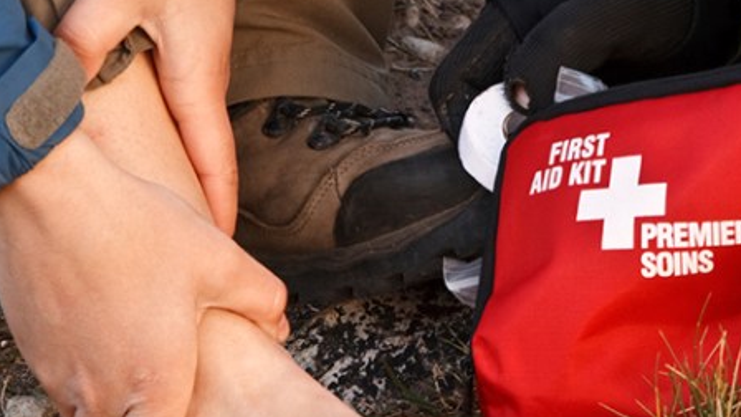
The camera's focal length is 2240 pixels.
how far apart the black glove seen at 599,17 and the red first aid kit bag seen at 650,247
A. 32 centimetres B. 62 centimetres C. 118 centimetres D. 17 centimetres
Answer: D
Looking at the picture, what's the actual width of the hiking boot?
A. 21 centimetres B. 15 centimetres C. 7 centimetres D. 10 centimetres
Answer: D
I want to know how far the red first aid kit bag is from the camera.
A. 103 centimetres B. 1024 centimetres C. 476 centimetres D. 222 centimetres
Answer: A
Tell me the distance from the camera to the hiking boot.
A. 213 centimetres B. 118 centimetres C. 65 centimetres
Answer: B
